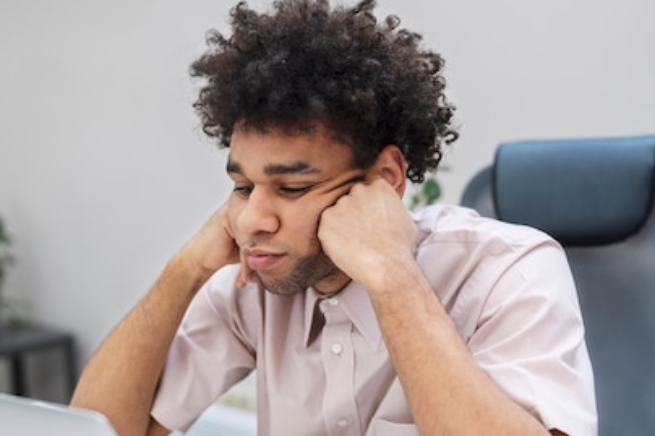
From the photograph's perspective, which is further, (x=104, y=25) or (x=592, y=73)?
(x=104, y=25)

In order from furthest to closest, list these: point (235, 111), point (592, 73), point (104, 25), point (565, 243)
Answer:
point (104, 25), point (592, 73), point (565, 243), point (235, 111)

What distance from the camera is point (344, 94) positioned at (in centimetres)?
115

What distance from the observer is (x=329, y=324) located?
1262mm

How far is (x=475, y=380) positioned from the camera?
3.19 feet

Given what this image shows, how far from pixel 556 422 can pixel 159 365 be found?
56 cm

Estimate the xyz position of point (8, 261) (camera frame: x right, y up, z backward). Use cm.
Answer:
(-118, -16, -340)

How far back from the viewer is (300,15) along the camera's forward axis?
1228 mm

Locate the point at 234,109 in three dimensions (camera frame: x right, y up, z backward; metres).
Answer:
(-0.12, 0.14, -1.19)

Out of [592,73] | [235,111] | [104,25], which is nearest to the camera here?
[235,111]

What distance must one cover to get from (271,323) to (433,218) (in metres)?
0.27

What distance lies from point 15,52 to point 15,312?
0.97 m

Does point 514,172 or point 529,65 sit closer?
point 514,172

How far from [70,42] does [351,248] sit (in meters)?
2.32

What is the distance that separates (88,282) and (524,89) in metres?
1.78

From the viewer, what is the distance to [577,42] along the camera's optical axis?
1.93 m

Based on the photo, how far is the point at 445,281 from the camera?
1216 millimetres

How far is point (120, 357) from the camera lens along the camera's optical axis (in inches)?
50.3

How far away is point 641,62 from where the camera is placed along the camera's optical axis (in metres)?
1.86

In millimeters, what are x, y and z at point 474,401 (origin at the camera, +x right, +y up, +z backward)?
(148, -185, -956)

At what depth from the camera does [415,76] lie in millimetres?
1250

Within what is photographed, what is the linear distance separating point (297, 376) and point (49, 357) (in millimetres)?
2405
